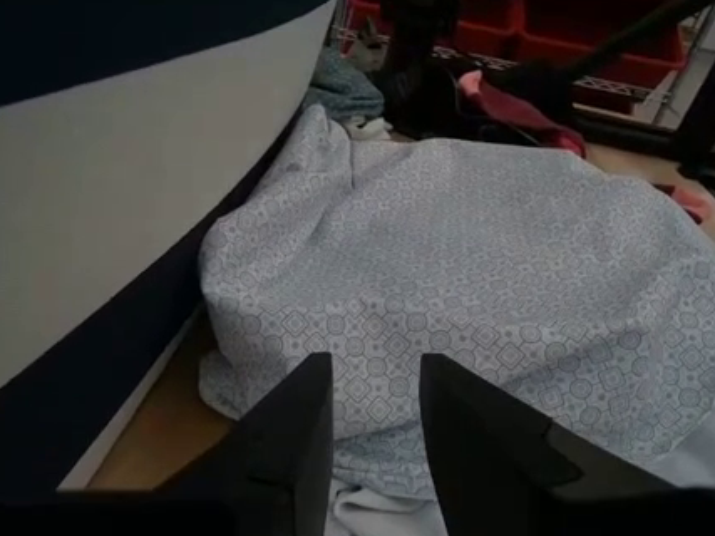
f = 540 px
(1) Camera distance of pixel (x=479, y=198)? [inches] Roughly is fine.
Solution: The range from the camera to pixel (x=479, y=198) is 12 in.
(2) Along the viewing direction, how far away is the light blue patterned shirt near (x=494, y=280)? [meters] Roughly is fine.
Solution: The light blue patterned shirt near (x=494, y=280) appears at a camera distance of 0.23 m.
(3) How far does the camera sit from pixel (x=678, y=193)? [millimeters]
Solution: Relative to the camera, pixel (x=678, y=193) sits at a depth of 500 mm.
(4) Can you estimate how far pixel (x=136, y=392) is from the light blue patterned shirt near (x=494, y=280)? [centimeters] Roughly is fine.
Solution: A string stretched from the light blue patterned shirt near (x=494, y=280) to pixel (x=136, y=392) would measure 15 cm.
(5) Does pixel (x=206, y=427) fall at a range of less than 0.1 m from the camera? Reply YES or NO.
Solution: NO
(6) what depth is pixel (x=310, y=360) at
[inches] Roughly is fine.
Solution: The range from the camera to pixel (x=310, y=360) is 4 in.
